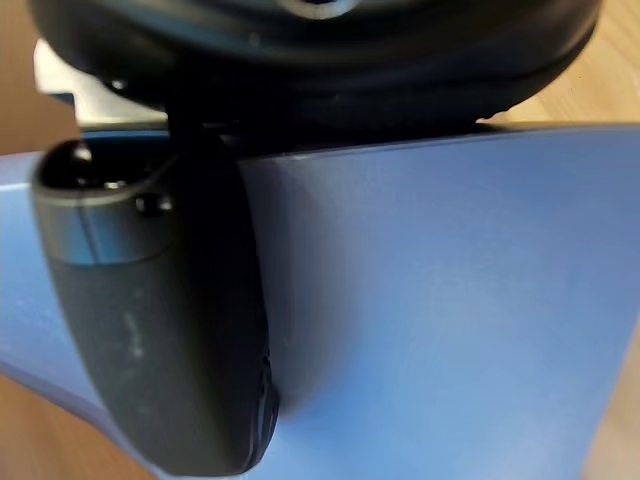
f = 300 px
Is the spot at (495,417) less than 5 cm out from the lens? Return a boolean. False
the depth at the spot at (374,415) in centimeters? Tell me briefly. Roughly 10.7 cm.
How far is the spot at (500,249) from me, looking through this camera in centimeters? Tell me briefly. Close to 8.7 cm.
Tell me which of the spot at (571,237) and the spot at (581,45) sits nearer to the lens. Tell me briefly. Looks like the spot at (581,45).
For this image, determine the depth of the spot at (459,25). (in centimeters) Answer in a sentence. The spot at (459,25) sits about 4.4 cm away.
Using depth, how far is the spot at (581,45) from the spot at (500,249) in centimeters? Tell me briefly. Best guess: 5.0 cm.
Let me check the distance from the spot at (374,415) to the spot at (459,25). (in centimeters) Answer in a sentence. It comes to 11.2 cm.
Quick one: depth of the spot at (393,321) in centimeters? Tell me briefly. About 9.3 cm from the camera.
